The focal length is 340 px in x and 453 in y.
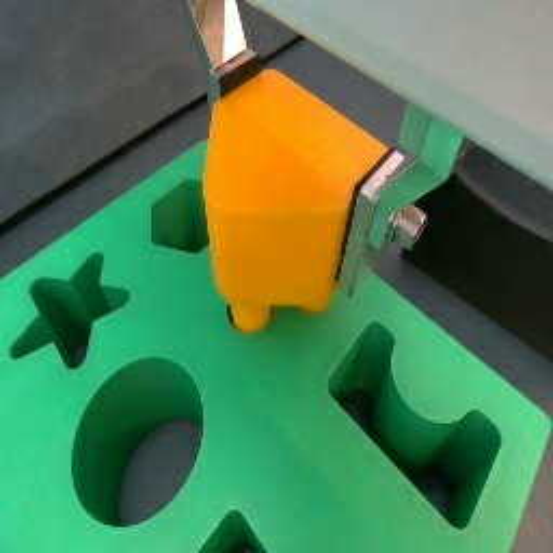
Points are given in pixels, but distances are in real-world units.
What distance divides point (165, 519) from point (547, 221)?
0.964ft

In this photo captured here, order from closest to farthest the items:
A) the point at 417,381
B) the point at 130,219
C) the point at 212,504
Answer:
the point at 212,504
the point at 417,381
the point at 130,219

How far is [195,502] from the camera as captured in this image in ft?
0.406

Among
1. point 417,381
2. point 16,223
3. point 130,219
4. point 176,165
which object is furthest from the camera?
point 16,223

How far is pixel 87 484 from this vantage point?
0.140 meters

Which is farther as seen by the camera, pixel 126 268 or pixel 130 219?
pixel 130 219

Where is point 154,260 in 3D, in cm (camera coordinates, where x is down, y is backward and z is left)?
(-0.8, -18.6, 6.4)

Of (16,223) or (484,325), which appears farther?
(16,223)

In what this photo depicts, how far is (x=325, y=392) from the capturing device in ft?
0.475

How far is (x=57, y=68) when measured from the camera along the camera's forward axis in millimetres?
296

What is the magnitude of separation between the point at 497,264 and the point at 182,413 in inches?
7.76

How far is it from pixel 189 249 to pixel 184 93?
0.180 meters

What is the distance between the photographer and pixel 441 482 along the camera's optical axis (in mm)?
169

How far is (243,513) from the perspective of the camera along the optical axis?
12.1cm

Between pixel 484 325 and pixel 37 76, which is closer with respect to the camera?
pixel 484 325

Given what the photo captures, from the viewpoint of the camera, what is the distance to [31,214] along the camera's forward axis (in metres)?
0.286

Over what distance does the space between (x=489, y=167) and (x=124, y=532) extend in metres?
0.304

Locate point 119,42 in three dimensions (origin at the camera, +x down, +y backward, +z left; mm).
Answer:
(-173, -326, 146)

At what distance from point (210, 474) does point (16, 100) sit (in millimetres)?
295

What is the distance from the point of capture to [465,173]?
20.0 centimetres

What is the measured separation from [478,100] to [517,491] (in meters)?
0.115

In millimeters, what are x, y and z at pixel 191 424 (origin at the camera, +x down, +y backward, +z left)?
(61, -187, 44)

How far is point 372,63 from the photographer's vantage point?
7.2cm
